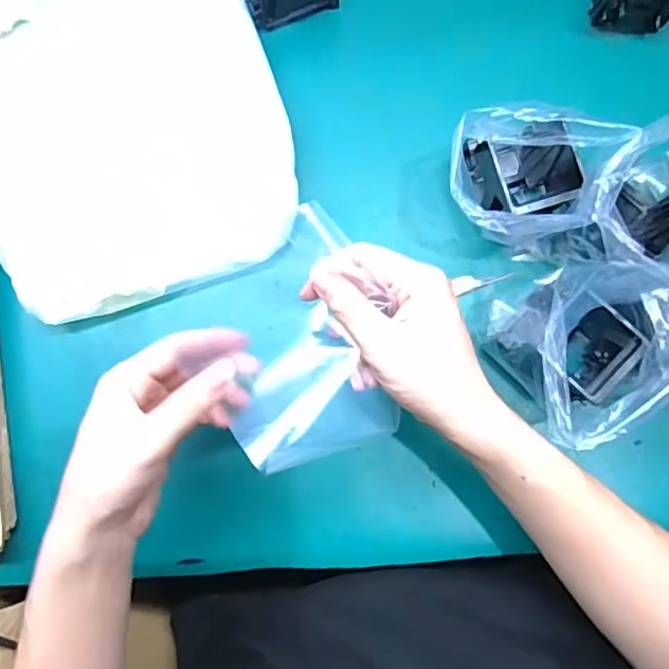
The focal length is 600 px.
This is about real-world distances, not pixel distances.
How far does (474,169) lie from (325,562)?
12.52 inches

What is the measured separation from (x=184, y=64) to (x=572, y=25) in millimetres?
328

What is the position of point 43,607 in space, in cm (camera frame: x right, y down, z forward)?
(-16.0, 15.0, 32.5)

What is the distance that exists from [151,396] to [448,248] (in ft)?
0.831

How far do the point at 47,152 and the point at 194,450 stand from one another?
10.47 inches

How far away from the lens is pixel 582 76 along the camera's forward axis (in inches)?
20.28

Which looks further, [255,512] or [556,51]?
[556,51]

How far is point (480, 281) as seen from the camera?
0.466 metres

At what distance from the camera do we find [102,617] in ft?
1.121

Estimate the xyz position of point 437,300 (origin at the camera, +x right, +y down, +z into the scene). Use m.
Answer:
(0.058, -0.020, 0.343)

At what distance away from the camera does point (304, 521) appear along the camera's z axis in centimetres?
45.0

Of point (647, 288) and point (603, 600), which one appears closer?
point (603, 600)

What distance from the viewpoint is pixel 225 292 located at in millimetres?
475

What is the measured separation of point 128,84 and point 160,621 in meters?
0.481

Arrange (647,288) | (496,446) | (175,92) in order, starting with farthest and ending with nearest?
1. (175,92)
2. (647,288)
3. (496,446)

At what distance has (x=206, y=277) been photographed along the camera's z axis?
461mm

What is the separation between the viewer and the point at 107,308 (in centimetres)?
44.5

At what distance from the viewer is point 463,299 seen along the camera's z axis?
0.471m

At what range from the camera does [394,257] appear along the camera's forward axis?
1.140 feet

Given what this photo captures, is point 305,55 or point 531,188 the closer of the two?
point 531,188

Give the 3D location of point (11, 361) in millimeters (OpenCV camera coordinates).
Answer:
(-257, 21, 465)

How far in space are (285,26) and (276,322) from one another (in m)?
0.258

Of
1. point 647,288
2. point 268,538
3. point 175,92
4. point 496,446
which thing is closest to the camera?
point 496,446
